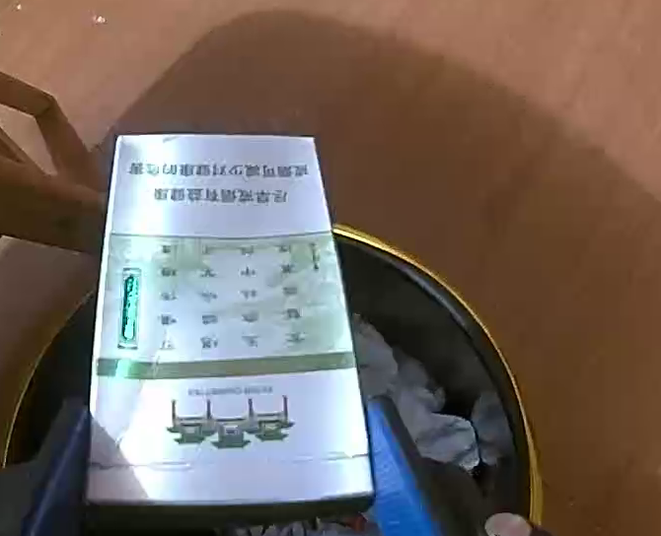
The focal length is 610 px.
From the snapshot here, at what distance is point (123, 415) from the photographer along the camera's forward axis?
119mm

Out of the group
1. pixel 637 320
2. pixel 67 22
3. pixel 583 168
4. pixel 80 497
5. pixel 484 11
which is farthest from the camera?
pixel 67 22

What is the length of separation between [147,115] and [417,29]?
33.3 cm

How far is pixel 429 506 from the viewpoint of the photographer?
9.0 cm

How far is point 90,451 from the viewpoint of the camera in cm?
11.0

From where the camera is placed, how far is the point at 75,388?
0.984 ft

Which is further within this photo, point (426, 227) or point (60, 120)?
point (60, 120)

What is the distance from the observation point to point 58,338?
285mm

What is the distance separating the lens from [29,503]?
0.079 metres

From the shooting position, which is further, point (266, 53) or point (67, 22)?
point (67, 22)

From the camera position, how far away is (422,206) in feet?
1.847

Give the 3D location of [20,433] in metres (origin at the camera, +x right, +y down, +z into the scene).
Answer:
(-0.157, 0.086, 0.273)

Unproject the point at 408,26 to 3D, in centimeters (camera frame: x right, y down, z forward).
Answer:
(9.5, -26.9, 63.9)

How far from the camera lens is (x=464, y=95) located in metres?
0.593

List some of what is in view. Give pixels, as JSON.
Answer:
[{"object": "bin", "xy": [517, 411]}]

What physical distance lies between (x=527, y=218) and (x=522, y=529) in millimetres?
486

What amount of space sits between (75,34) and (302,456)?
84.2 centimetres

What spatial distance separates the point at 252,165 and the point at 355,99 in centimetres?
47.6
